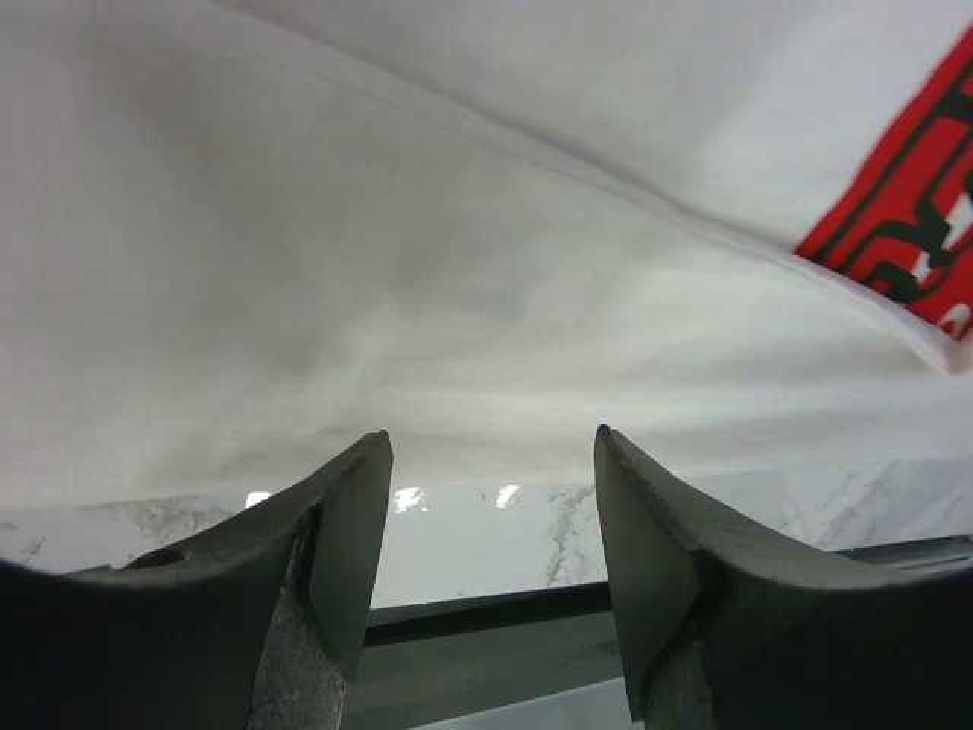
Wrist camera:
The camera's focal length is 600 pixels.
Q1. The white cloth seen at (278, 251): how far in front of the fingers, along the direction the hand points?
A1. 2.2 centimetres.

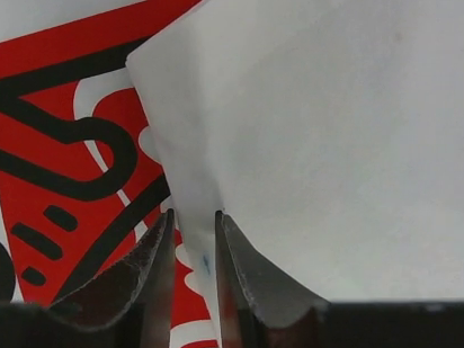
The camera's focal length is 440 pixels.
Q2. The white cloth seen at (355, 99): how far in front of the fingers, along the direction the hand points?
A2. 3.1 centimetres.

